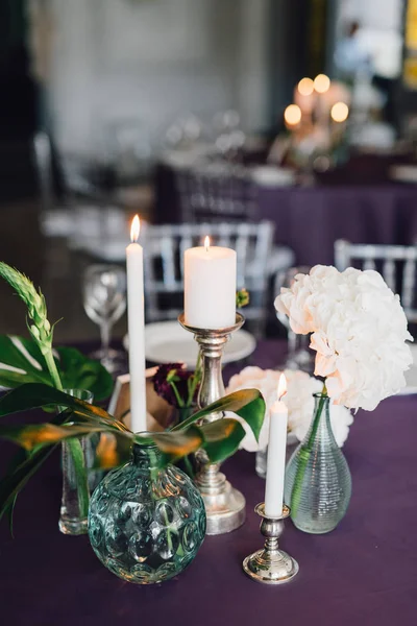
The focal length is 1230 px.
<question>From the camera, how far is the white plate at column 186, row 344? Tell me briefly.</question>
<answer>I'd say 2.36 m.</answer>
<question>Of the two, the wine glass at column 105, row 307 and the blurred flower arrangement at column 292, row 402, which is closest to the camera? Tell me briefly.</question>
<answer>The blurred flower arrangement is the nearer one.</answer>
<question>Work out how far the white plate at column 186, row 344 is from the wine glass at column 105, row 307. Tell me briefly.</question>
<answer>About 0.17 m.</answer>
